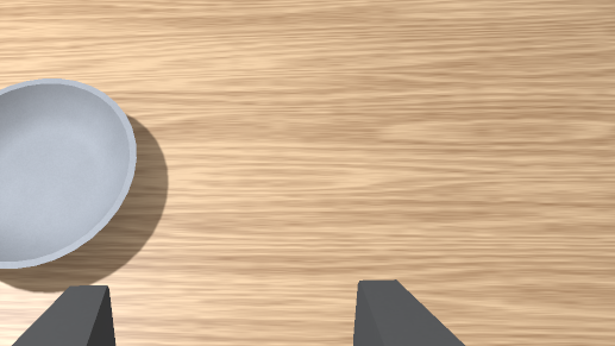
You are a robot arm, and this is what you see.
Is the gap between the fingertips and the bowl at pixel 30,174 smaller than 10cm? No.
Is the gap between the fingertips and the spot at pixel 435,56 smaller than 40cm? Yes.
